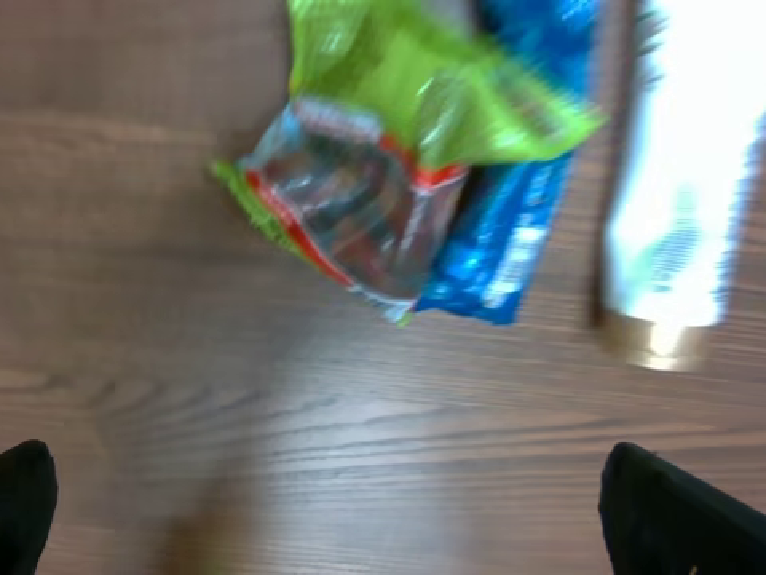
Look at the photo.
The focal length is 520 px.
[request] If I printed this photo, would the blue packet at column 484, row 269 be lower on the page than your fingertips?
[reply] No.
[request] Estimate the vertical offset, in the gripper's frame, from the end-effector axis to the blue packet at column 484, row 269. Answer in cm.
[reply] Down: 3.6 centimetres.
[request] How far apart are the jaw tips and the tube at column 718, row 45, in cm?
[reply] 27.7 centimetres.
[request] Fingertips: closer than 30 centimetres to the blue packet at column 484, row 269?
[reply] Yes.
